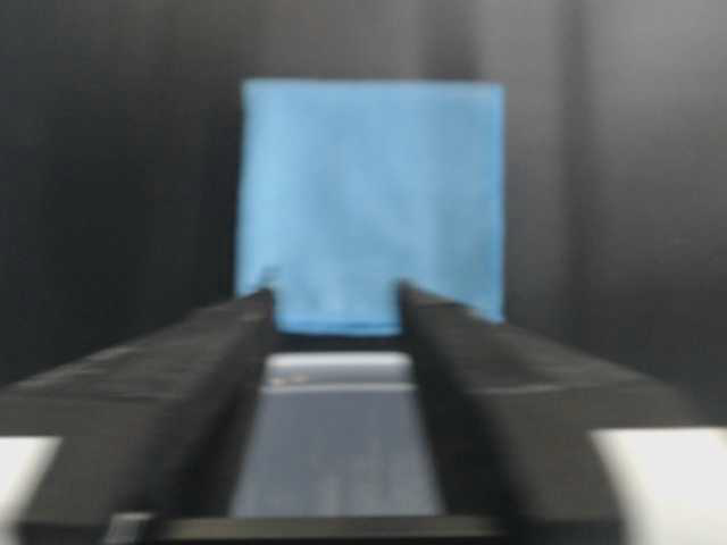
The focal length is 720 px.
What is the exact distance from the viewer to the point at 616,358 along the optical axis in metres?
0.40

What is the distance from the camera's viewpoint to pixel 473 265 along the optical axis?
0.41m

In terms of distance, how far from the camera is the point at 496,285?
40.7 cm

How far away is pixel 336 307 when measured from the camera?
1.342 feet

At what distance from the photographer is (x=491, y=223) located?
16.32 inches

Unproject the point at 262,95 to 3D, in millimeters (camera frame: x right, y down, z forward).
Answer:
(-53, -103, 434)

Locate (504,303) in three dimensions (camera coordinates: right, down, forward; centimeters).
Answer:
(8.6, 2.0, 40.5)

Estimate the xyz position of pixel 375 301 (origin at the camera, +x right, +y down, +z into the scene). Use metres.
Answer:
(0.014, 0.019, 0.408)

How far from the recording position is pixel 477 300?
0.41 metres

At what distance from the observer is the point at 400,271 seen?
0.41 metres

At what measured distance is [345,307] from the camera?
16.10 inches

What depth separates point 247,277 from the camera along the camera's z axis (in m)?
0.42
